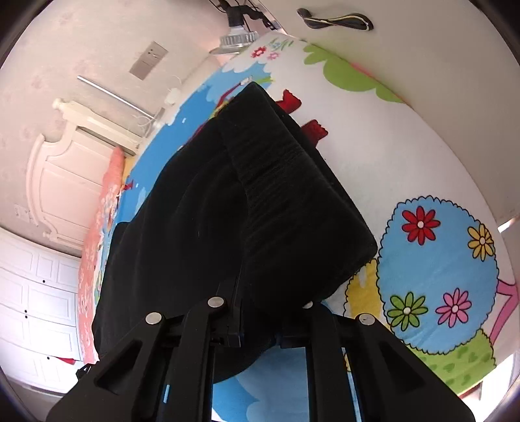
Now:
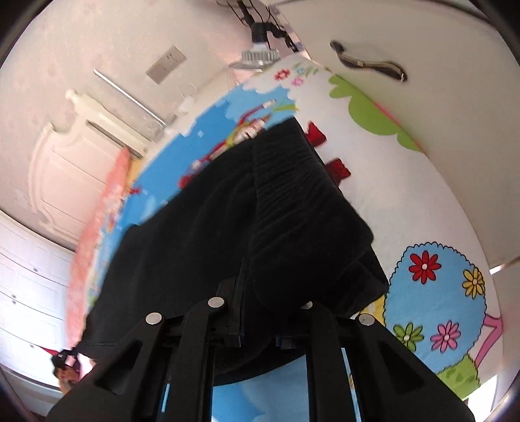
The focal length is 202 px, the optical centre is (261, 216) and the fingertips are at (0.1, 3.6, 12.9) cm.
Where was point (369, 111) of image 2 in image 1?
[344, 71]
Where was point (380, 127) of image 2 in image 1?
[357, 84]
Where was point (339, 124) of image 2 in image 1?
[314, 88]
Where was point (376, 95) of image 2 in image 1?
[350, 55]
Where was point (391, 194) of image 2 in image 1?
[373, 148]
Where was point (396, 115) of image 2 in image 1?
[371, 69]
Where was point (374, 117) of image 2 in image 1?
[351, 76]
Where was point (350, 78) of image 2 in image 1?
[325, 44]
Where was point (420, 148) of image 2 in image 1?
[401, 98]
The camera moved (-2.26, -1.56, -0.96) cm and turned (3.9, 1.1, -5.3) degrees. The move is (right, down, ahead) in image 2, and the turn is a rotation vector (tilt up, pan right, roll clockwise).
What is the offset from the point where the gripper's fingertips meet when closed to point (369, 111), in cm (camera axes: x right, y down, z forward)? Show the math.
Match in image 1: (344, 71)
Lens distortion: noticeable, but triangulation still works here
With the camera's turn undone = (344, 71) rotated by (-3.9, -1.1, 5.3) degrees = (348, 99)
Parallax in x = 348 - 369 = -21 px
Pixels from centre = 348 - 261 = 87 px
Depth = (focal length × move right - pixels from centre × move ahead) / parallax = (202 × (-2.26) - 87 × (-0.96)) / (-21) = (-456.52 - (-83.52)) / (-21) = -373 / (-21) = 17.8 cm
Right of the camera ≈ 12.0 cm
Down from the camera ≈ -11.7 cm
From the fingertips = (right, down, depth) - fingertips = (12.0, -11.7, 17.8) - (0.1, 3.6, 12.9) = (11.9, -15.3, 4.9) cm
Is that point where the fingertips would close? no
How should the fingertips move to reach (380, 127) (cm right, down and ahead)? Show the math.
Match in image 1: (357, 84)
Lens distortion: noticeable, but triangulation still works here
With the camera's turn undone = (357, 84) rotated by (-3.9, -1.1, 5.3) degrees = (359, 113)
Parallax in x = 359 - 380 = -21 px
Pixels from centre = 359 - 261 = 98 px
Depth = (focal length × move right - pixels from centre × move ahead) / parallax = (202 × (-2.26) - 98 × (-0.96)) / (-21) = (-456.52 - (-94.08)) / (-21) = -362.44 / (-21) = 17.3 cm
Right of the camera ≈ 12.7 cm
Down from the camera ≈ -9.5 cm
From the fingertips = (right, down, depth) - fingertips = (12.7, -9.5, 17.3) - (0.1, 3.6, 12.9) = (12.6, -13.1, 4.4) cm
Is that point where the fingertips would close? no
